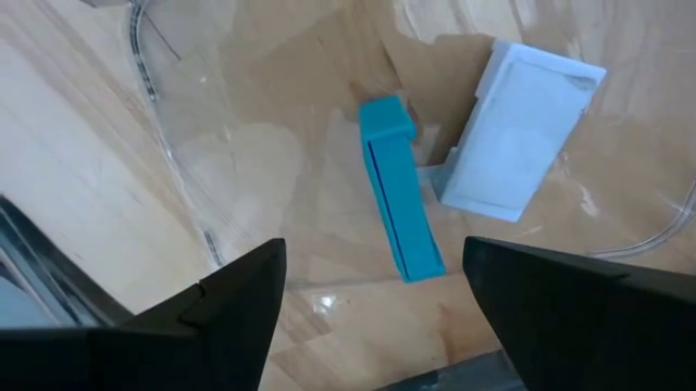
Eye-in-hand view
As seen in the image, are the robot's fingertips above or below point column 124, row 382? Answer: above
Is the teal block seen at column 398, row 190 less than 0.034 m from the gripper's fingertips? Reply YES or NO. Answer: YES
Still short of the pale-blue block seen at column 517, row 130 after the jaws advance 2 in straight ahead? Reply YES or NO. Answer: NO
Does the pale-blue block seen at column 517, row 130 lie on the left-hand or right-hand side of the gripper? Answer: right
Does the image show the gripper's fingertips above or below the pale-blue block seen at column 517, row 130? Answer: below
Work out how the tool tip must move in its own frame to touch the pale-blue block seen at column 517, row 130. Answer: right by 0.049 m, up by 0.033 m, forward by 0.029 m
